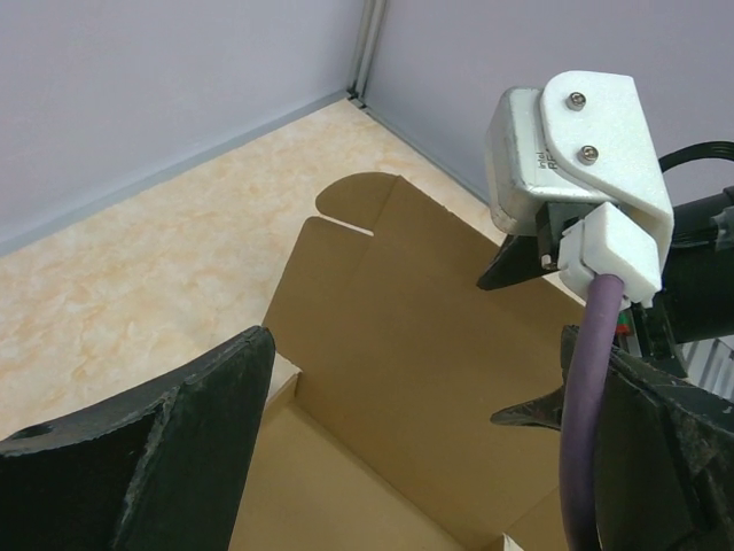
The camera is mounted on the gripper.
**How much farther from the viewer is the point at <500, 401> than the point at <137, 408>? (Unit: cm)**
31.9

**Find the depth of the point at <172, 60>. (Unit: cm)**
62.1

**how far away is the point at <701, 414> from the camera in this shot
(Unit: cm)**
7.7

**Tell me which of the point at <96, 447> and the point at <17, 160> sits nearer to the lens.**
point at <96, 447>

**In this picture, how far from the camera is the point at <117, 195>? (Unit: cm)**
67.3

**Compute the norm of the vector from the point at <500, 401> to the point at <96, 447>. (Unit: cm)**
37.7

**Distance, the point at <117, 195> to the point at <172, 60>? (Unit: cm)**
18.7

